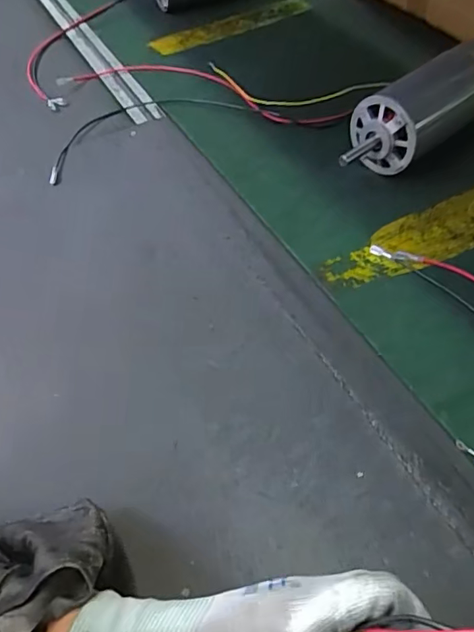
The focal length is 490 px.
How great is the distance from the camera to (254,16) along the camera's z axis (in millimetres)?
863

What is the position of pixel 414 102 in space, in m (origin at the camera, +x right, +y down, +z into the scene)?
(0.180, -0.215, 0.515)

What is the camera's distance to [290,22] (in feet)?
2.66

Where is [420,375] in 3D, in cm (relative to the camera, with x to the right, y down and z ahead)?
(14.0, 4.6, 37.4)

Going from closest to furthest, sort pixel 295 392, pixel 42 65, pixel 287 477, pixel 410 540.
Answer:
pixel 410 540 → pixel 287 477 → pixel 295 392 → pixel 42 65

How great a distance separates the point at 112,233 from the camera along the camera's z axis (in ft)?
1.75

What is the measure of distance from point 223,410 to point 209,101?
456mm

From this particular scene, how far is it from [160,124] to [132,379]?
373mm

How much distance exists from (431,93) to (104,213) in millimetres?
368

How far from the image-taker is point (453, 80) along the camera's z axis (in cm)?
54.6

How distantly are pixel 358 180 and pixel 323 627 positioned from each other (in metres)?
0.46

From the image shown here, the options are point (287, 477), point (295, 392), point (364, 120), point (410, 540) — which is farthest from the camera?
point (364, 120)

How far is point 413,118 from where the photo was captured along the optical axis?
0.52m

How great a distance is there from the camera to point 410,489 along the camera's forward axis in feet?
1.06

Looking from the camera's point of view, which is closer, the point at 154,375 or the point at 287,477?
the point at 287,477

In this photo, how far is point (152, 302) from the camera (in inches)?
18.10

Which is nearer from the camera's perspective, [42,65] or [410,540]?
[410,540]

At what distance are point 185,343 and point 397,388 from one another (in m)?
0.18

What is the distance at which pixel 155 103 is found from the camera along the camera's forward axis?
0.67 m

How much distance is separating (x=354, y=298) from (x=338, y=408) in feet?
0.37

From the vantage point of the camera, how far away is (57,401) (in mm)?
392

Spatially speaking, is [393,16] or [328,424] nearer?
[328,424]

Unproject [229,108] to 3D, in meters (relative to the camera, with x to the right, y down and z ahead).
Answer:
(-0.010, -0.264, 0.645)
